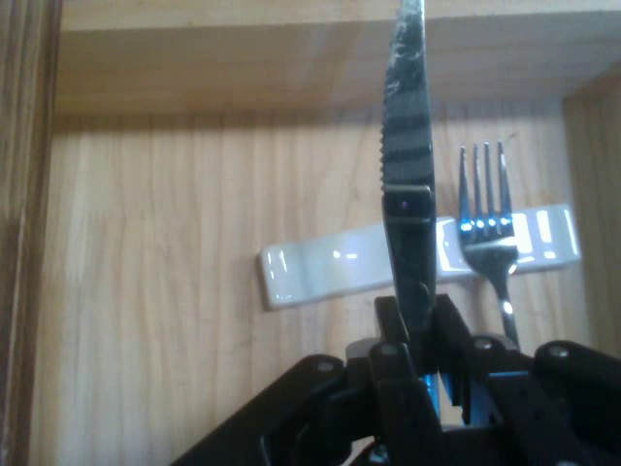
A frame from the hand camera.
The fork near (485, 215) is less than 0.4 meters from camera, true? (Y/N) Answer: Y
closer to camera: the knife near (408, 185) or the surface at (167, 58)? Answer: the knife near (408, 185)
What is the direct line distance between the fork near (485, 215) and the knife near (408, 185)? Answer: roughly 0.15 meters
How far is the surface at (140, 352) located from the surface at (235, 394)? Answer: roughly 0.06 meters
